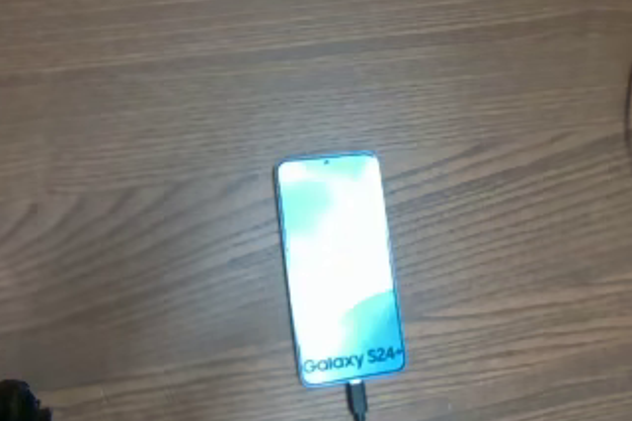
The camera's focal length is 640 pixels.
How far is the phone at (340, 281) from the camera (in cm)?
44.9
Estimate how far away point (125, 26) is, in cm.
46.0
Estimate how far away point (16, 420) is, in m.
0.090
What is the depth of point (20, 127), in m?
0.433
